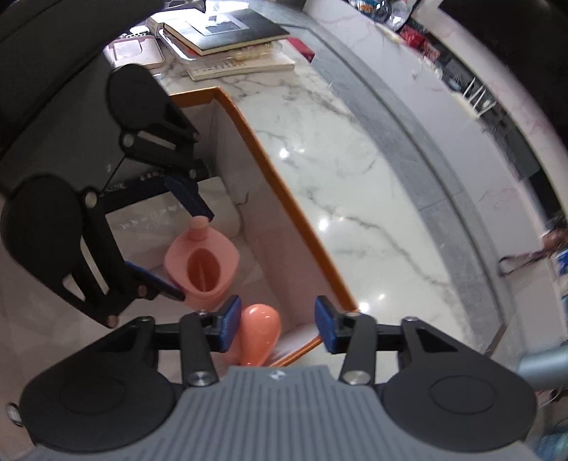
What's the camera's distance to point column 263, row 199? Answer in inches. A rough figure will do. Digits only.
8
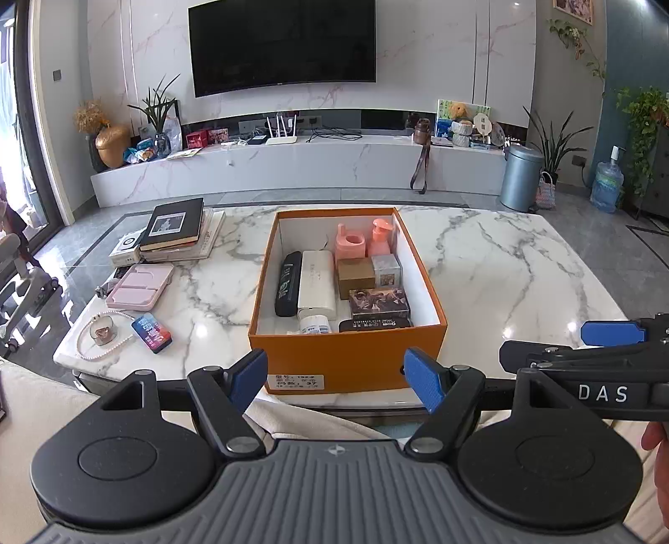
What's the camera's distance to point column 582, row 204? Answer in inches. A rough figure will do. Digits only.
76
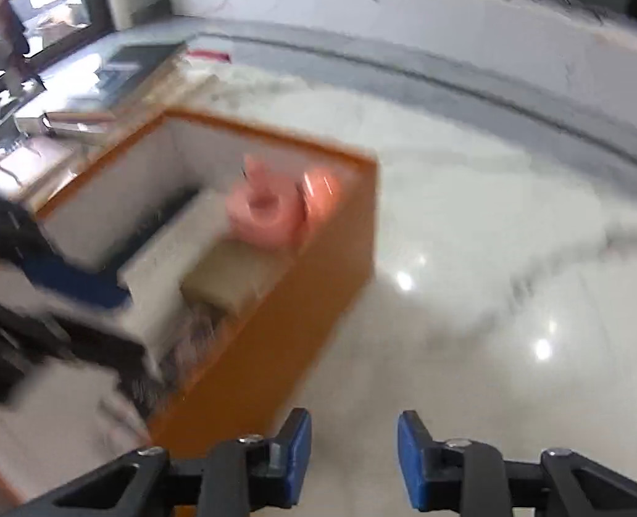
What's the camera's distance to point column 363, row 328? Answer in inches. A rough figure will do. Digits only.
14
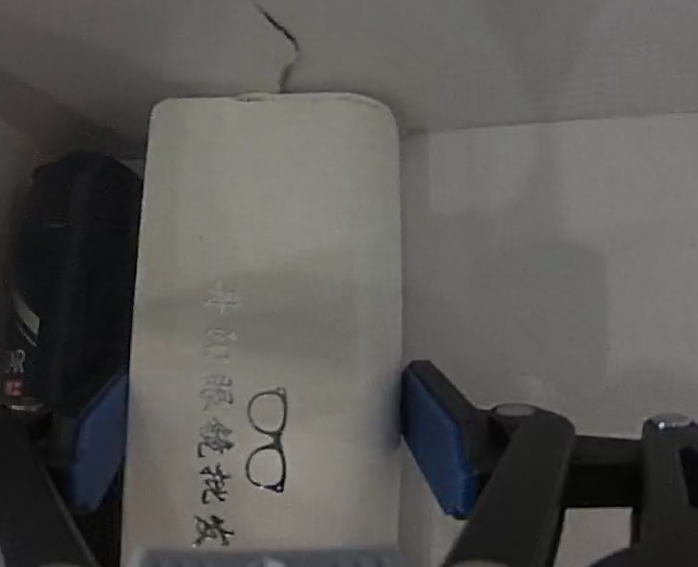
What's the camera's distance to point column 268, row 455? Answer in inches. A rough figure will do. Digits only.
5
